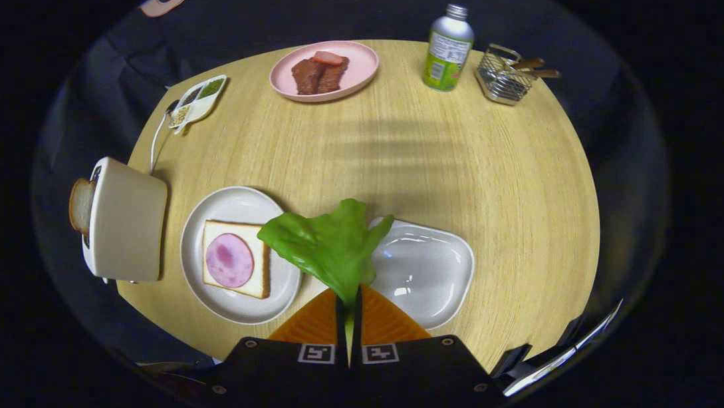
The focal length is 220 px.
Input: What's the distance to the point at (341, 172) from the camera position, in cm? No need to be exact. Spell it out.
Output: Twenty-nine centimetres
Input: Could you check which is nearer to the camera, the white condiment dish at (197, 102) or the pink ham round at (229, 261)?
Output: The pink ham round
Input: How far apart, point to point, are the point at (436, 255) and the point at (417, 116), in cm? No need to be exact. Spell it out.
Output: Twenty-three centimetres
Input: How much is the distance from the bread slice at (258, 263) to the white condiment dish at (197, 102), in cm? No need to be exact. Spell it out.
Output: Forty-five centimetres
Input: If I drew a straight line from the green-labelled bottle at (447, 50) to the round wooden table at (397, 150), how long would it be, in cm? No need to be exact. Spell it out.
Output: Nineteen centimetres
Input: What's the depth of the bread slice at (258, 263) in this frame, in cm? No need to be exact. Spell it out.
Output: Twenty-four centimetres
